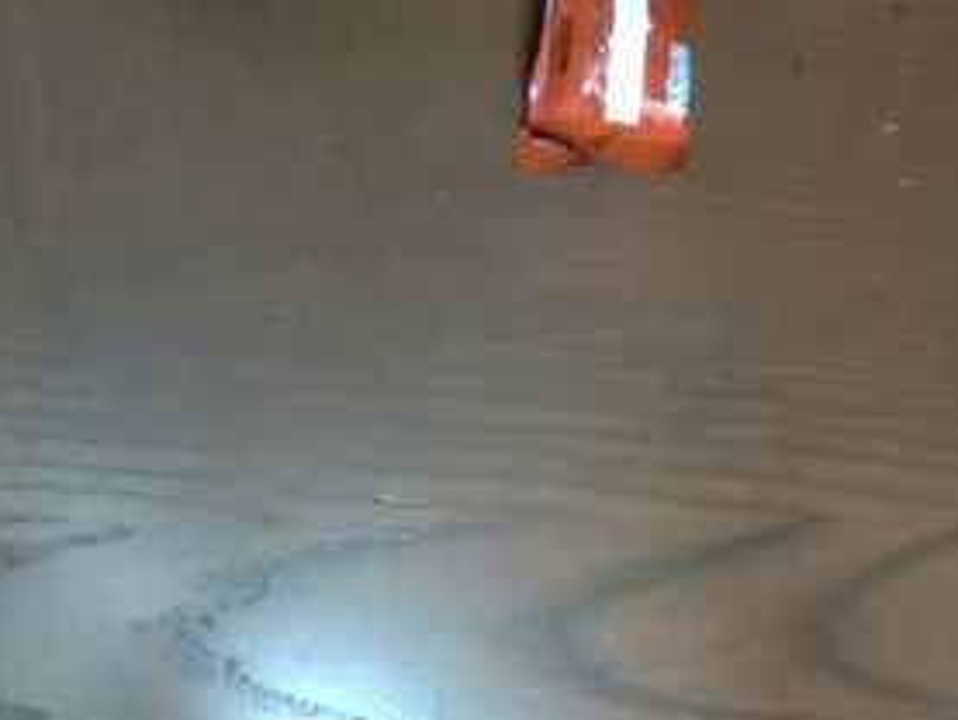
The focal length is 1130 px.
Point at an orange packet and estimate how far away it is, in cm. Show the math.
Position in the image: (613, 64)
Opposite edges: (548, 9), (693, 20)
Apparent span = sqrt((693 - 548)^2 + (20 - 9)^2) = 145 px
Actual span: about 4.0 cm
Distance from the camera = focal length * actual span / apparent span = 1130 * 4.0 / 145 = 31.2 cm
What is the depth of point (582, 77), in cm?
30.9
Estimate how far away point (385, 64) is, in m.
0.317
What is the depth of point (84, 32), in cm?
29.7
